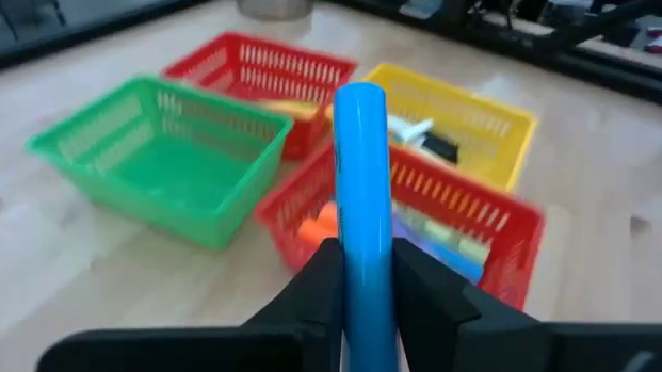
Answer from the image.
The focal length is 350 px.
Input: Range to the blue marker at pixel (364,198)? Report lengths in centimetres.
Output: 8.9
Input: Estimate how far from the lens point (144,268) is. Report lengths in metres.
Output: 0.220
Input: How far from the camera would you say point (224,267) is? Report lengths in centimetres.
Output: 22.6
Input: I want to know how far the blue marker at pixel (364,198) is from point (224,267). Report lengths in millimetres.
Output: 166
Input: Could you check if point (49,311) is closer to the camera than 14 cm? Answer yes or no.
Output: No
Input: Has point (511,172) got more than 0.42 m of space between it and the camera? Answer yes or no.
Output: No
